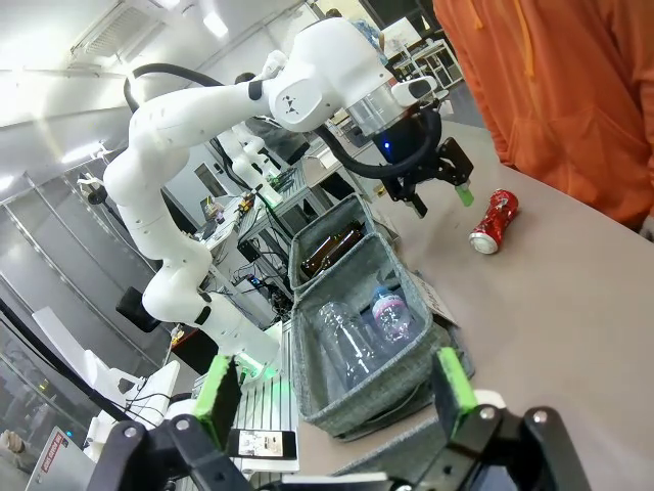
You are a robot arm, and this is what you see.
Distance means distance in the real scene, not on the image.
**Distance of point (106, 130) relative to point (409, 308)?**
486.0 cm.

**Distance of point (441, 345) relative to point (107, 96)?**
430.8 cm.

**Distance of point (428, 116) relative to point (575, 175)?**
34.8 cm.

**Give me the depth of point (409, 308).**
55.3 cm.

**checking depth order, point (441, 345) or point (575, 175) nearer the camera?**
Point (441, 345).

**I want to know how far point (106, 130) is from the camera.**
398.8 cm.

